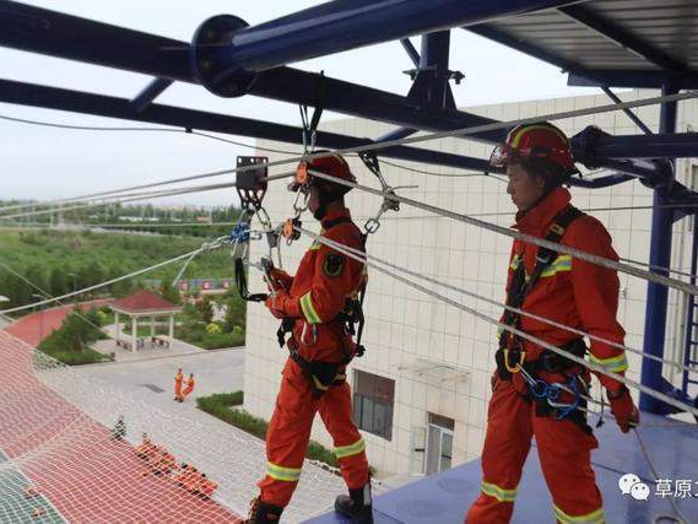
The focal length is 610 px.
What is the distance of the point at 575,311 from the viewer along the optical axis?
199 cm

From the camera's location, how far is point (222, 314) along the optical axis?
34941 millimetres

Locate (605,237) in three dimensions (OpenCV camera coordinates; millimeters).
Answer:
(821, -79, 1935)

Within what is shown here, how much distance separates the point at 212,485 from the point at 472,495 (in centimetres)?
310

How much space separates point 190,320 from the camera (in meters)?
30.6

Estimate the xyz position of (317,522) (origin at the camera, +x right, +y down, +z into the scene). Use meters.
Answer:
(-0.14, 1.16, 2.71)

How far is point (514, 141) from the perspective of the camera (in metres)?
2.12

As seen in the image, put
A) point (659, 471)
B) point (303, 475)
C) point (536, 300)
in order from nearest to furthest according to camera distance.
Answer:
point (536, 300) → point (659, 471) → point (303, 475)

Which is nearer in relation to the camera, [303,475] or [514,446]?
[514,446]

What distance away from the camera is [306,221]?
12063mm

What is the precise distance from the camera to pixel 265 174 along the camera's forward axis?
2279mm

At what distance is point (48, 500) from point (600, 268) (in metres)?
6.85

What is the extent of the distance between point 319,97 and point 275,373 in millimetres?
14008

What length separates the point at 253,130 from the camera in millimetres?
2572

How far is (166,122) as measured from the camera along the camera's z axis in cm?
231

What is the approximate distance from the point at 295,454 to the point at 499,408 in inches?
32.1

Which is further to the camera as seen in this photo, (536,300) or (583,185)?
(583,185)

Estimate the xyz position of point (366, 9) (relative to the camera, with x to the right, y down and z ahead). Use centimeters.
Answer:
(4, -56, 134)

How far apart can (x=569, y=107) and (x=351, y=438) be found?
26.5 ft

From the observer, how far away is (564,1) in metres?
1.09

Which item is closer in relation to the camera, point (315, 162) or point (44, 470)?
point (315, 162)

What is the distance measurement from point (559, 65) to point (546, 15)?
1.20 metres

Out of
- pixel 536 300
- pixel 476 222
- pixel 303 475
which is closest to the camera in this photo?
pixel 476 222
